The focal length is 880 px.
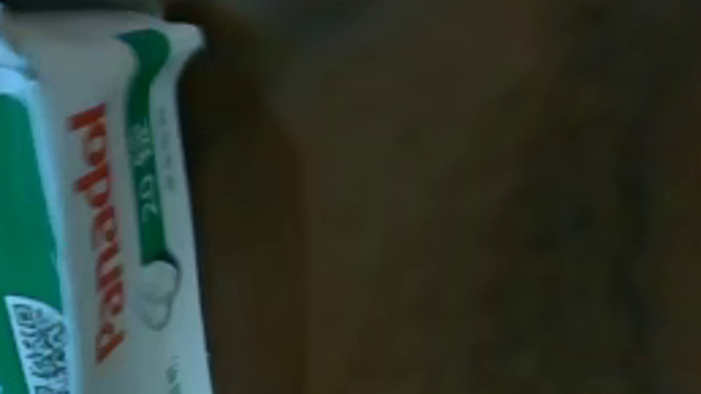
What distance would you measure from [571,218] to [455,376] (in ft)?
0.06

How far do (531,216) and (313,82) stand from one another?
0.02 m

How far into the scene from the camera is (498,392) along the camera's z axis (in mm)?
82

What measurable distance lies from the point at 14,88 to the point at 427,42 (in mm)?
33

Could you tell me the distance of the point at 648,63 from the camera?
70 mm

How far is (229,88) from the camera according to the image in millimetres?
80

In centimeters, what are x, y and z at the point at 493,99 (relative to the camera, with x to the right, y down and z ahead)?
(1.0, -0.7, 7.4)

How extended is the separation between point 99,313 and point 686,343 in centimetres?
4.7

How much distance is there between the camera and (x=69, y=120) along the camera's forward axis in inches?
2.61

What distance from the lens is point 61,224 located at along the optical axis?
6.8 cm

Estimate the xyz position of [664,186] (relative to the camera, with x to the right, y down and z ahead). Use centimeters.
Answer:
(2.2, 0.0, 7.3)

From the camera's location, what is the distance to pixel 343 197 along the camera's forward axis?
0.08 meters

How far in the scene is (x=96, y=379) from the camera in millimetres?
73

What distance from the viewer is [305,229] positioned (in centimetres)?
8.2

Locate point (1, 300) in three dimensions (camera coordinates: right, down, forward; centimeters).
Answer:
(-3.3, 1.0, 7.9)

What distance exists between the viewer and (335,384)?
0.09 m

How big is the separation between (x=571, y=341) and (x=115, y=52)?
0.146 feet
